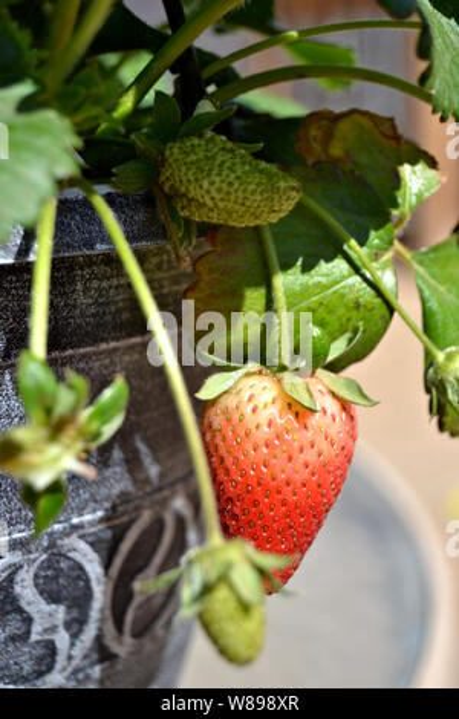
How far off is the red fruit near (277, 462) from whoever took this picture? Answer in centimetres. 28.7 centimetres.
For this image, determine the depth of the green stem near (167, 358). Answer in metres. 0.243 metres.
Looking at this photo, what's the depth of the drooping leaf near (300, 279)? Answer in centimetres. 31.2 centimetres.
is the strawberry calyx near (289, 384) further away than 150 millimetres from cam Yes.
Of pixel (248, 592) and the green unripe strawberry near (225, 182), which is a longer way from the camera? The green unripe strawberry near (225, 182).
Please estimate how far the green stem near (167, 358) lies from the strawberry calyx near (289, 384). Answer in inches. 2.0 inches.
